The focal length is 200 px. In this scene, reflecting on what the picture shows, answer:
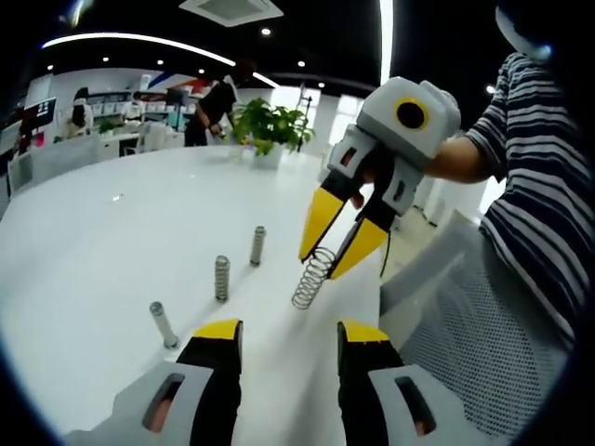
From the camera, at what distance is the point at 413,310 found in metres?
0.234

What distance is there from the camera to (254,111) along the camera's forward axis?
29.98 inches

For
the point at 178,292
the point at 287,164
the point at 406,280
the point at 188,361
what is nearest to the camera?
the point at 188,361

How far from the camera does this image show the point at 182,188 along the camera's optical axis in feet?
1.525

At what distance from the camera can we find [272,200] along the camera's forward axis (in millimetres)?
515

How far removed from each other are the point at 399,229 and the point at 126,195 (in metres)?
3.453

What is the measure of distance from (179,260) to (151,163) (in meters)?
0.670

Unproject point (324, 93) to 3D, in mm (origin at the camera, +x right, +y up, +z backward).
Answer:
(747, 3469, -4078)

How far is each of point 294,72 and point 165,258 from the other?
16.985 feet

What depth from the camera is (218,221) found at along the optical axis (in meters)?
0.354

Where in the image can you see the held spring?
(313, 280)

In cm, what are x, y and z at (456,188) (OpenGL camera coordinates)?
(343.0, 90.4, -310.8)

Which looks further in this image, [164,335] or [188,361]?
[164,335]

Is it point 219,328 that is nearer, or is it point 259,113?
point 219,328

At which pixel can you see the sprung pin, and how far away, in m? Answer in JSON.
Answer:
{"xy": [221, 277], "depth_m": 0.185}

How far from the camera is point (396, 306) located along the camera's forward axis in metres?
0.265

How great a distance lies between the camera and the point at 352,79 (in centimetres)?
332.5

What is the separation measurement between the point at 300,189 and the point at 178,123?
3.649m

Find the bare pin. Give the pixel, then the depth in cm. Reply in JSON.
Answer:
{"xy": [163, 323], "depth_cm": 11.3}

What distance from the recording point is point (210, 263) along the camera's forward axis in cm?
25.0
